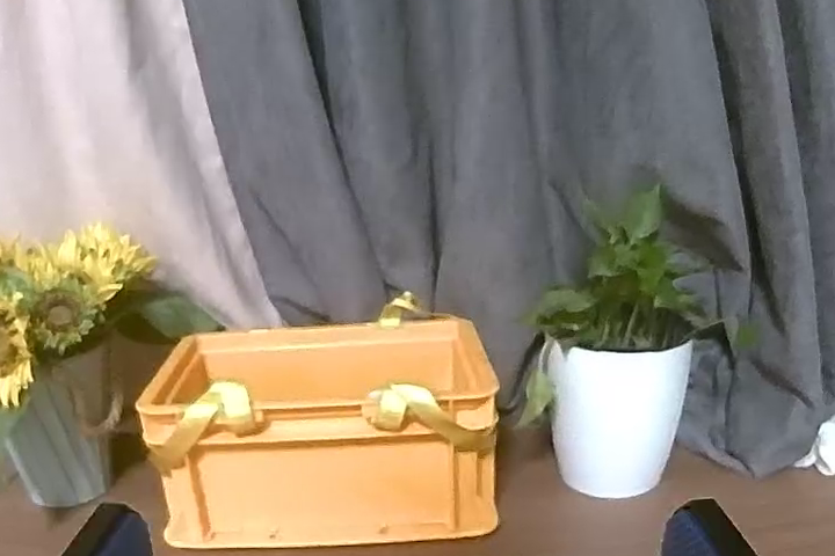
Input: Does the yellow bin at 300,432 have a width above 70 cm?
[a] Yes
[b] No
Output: b
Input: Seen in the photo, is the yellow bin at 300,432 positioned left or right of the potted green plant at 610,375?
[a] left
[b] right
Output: a
